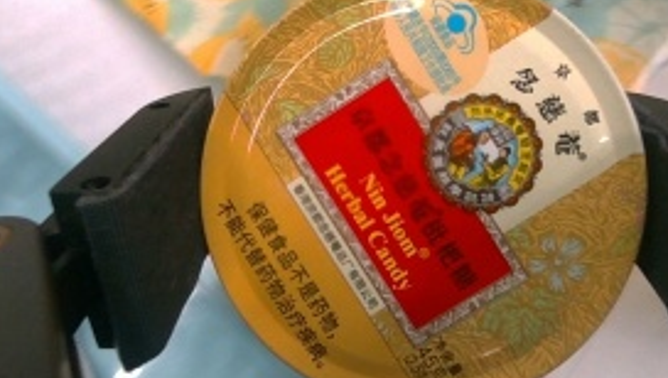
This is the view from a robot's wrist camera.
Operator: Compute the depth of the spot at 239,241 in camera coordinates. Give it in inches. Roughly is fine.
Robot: 3 in
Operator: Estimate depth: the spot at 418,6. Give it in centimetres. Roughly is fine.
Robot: 7 cm
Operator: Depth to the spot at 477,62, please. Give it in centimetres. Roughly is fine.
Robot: 7 cm
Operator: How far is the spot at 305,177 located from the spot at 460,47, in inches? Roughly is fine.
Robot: 1 in
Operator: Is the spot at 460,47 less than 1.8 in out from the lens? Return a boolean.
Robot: False
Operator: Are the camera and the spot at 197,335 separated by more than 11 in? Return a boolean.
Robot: False
